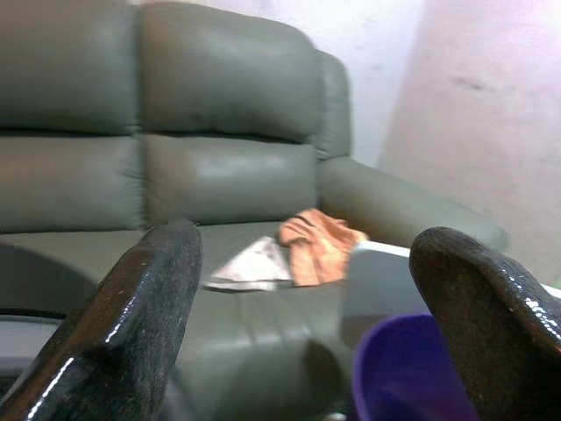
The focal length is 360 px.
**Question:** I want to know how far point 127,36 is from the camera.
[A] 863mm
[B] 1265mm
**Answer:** [A]

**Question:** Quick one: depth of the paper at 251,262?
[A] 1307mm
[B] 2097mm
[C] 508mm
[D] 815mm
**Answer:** [D]

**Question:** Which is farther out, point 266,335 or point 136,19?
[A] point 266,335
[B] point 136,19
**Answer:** [B]

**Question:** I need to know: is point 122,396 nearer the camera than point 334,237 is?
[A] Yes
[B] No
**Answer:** [A]

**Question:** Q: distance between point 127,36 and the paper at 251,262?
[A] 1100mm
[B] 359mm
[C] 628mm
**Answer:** [C]

